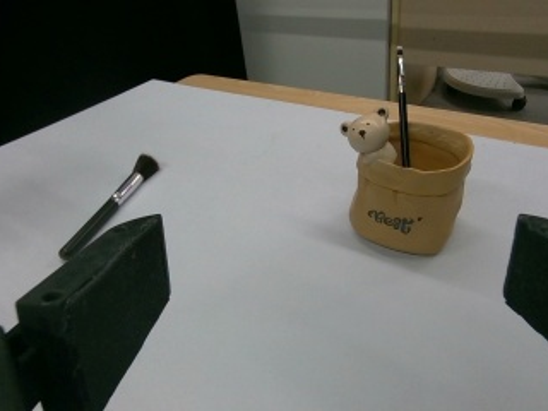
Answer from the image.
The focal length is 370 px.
Out of point (202, 214) and point (7, 108), closest to the camera is point (202, 214).
Between point (125, 98) and point (396, 43), the one that comes first in depth is point (125, 98).
The estimated distance from point (125, 98) to point (396, 43) is 114.7 cm.
Of point (497, 142) and point (377, 386), the more remote from the camera is point (497, 142).
Point (11, 55) sits 112.3 cm from the camera.
